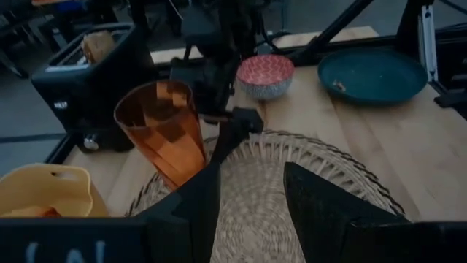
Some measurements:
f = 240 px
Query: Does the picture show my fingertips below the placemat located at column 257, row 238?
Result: No.
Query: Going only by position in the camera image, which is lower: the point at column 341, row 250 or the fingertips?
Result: The point at column 341, row 250.
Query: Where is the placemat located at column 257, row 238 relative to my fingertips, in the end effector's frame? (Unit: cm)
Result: right 1.7, then down 17.0, then forward 13.8
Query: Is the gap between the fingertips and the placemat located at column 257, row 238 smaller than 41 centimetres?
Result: Yes.
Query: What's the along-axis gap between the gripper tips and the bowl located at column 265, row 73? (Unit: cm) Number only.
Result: 44.5
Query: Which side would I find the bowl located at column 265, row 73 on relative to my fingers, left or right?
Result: right
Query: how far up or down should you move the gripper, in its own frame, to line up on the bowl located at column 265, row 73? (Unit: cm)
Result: up 0.2
